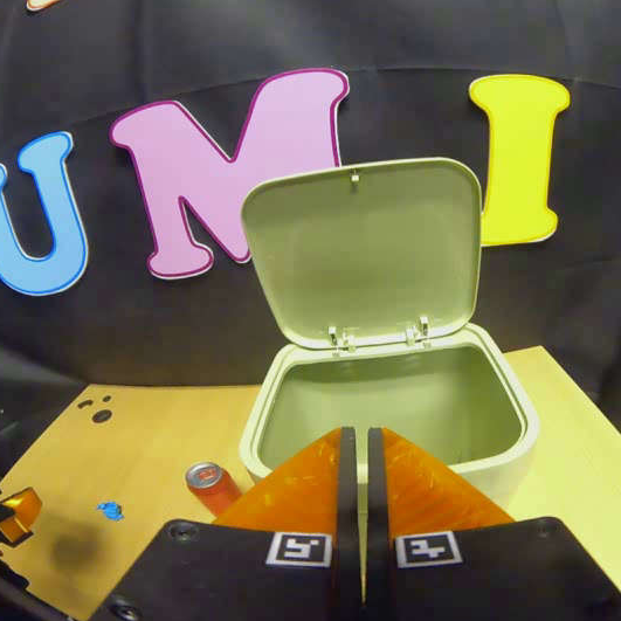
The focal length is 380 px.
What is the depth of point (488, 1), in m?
0.381
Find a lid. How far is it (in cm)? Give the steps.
Position in the image: (361, 229)
Edges: (255, 265), (479, 243)
Apparent size = sqrt((479 - 255)^2 + (265 - 243)^2) = 225 px
True size ≈ 20.4 cm
Distance = focal length * true size / apparent size = 380 * 20.4 / 225 = 34.5 cm
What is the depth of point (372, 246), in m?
0.326
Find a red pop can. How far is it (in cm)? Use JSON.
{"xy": [211, 484], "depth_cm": 37.1}
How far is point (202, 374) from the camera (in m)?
0.706
